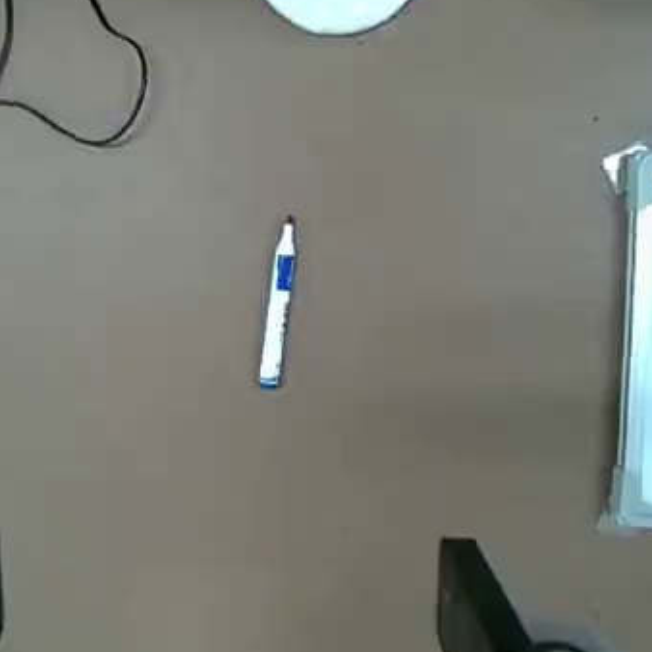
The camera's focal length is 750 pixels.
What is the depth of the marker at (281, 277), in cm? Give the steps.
True size ~ 13.6 cm
Edge pixels: (269, 386), (289, 216)
Size in the image = sqrt((289 - 269)**2 + (386 - 216)**2) = 171 px
Depth = focal length * true size / size in the image = 750 * 13.6 / 171 = 59.6 cm
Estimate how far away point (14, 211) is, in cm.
60.5
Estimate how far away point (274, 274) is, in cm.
59.9
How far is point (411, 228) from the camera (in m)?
0.59
